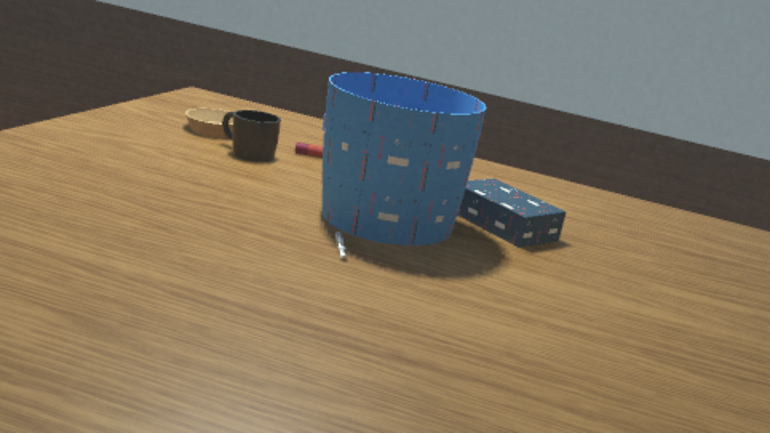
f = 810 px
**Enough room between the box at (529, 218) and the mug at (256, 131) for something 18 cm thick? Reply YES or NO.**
YES

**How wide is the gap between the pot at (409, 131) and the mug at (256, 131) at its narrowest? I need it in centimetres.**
16 cm

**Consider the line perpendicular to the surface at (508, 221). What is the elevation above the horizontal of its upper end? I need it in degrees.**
1 degree

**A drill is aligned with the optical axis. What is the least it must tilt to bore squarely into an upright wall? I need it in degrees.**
19 degrees

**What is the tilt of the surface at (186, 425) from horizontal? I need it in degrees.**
0 degrees

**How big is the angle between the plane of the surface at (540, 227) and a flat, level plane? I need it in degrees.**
90 degrees

